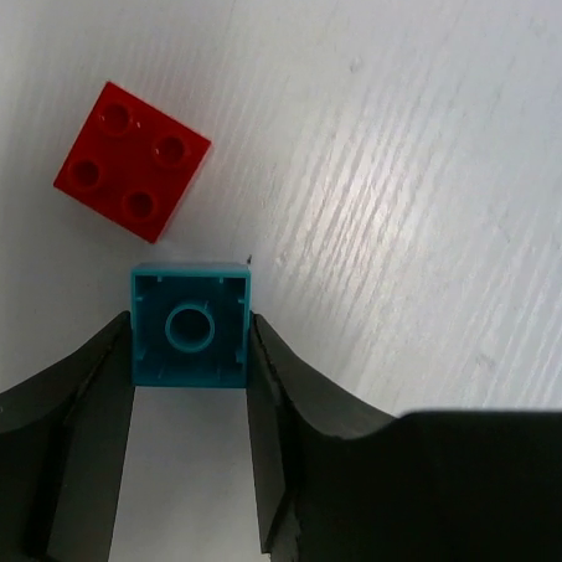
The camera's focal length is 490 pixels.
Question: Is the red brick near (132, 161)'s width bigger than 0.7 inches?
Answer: Yep.

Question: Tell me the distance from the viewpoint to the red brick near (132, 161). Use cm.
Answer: Approximately 12.5 centimeters.

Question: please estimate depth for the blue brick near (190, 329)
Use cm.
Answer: I'd estimate 13.1 centimeters.

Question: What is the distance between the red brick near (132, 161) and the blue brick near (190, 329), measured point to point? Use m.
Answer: About 0.047 meters apart.

